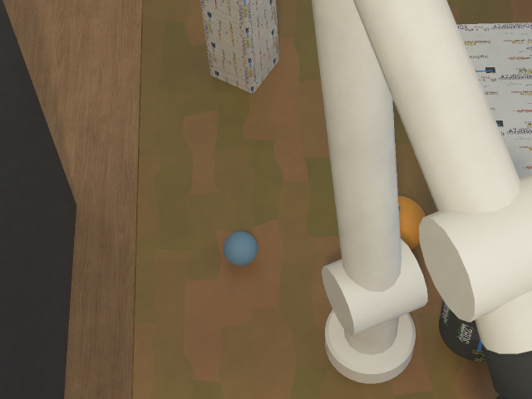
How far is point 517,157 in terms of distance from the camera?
138.6 cm

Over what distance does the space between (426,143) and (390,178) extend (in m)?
0.250

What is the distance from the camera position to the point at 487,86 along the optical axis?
1454 mm

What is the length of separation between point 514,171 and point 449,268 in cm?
8.3

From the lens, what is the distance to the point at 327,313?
1273mm

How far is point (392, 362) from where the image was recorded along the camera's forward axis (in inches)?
47.13

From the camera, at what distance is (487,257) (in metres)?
0.710

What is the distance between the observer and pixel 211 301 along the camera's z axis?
129.0 cm

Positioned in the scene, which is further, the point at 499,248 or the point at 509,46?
the point at 509,46

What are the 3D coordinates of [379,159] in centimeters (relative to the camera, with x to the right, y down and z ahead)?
(10.3, -3.7, 95.9)

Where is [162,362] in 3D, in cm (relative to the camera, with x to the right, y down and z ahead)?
(-12.3, 19.3, 124.8)

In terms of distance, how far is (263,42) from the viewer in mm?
1418

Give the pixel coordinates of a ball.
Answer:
(240,248)

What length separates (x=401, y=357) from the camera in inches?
47.24

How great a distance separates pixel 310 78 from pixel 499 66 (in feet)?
0.872

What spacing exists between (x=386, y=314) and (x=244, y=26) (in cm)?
45.1

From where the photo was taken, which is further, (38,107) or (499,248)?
(38,107)
